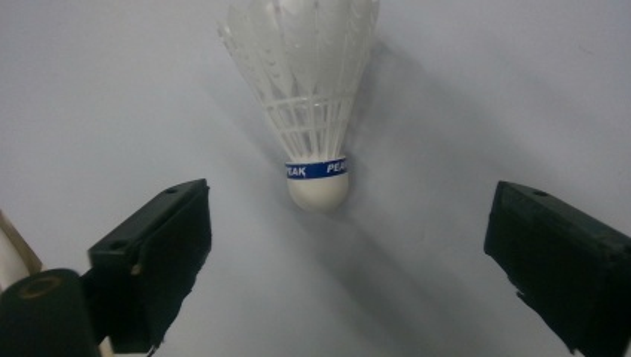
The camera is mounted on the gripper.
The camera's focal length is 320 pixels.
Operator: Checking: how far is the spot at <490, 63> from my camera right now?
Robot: roughly 0.148 metres
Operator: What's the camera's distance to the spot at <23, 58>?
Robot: roughly 0.175 metres
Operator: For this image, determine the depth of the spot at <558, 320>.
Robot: roughly 0.067 metres
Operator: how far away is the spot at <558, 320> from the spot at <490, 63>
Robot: roughly 0.120 metres
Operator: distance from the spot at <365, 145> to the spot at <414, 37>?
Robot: roughly 0.057 metres
